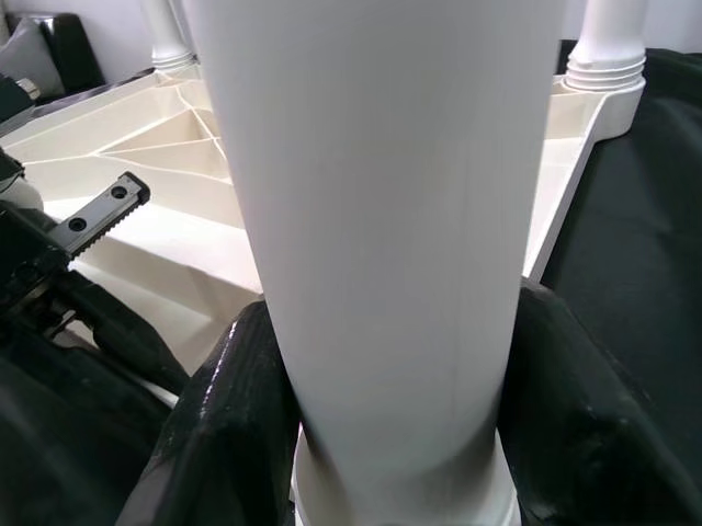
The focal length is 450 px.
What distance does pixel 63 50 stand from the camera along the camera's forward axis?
2.275 feet

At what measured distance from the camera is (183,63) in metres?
0.578

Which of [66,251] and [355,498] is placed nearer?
[355,498]

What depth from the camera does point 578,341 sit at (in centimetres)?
6.1

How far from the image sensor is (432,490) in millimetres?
68

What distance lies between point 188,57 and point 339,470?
0.626 metres

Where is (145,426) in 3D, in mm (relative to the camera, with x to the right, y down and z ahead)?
(-68, 56, 146)

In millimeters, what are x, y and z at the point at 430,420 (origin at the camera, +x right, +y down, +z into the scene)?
(11, 23, 61)

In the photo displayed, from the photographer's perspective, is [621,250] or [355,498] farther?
[621,250]

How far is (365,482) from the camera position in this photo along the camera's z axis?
6.9cm

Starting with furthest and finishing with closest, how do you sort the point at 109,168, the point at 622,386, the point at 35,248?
the point at 109,168 → the point at 35,248 → the point at 622,386

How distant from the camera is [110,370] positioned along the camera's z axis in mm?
151

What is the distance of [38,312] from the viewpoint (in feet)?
0.520

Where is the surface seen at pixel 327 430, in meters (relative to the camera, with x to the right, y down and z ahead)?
(-0.004, 0.026, 0.066)

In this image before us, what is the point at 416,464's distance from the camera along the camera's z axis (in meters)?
0.065

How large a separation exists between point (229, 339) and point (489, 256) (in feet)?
0.131

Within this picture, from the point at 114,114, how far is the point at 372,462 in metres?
0.515

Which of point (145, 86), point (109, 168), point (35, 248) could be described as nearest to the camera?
point (35, 248)

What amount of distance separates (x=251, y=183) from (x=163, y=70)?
62.5cm

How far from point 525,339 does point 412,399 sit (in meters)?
0.020

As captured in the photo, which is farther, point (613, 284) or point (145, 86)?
point (145, 86)

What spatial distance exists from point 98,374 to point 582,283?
21.8 cm

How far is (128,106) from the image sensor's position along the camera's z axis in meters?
0.488
